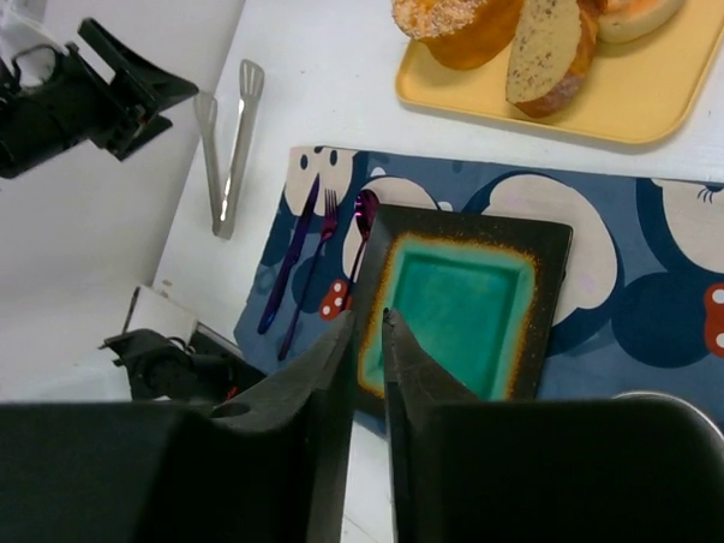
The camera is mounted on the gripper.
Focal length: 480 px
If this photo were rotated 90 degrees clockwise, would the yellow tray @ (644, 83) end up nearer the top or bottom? Bottom.
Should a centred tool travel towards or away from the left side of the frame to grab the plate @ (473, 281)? Away from.
